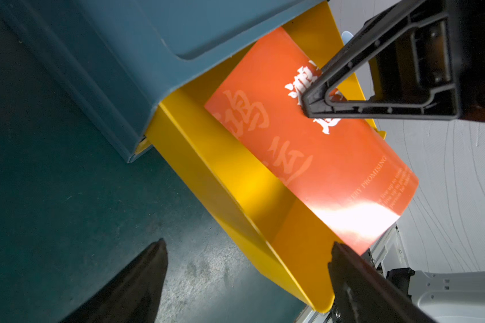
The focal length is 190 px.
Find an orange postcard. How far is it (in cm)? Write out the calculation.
Location: (331, 159)
Edge pixels: (239, 63), (398, 217)
Apparent span = sqrt((398 - 239)^2 + (217 - 63)^2) = 221 px
Real span ≈ 12.8 cm
Distance from the camera = focal length * real span / apparent span = 190 * 12.8 / 221 = 11.0 cm
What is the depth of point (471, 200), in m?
0.506
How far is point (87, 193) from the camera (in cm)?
22.4
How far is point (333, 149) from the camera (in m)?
0.114
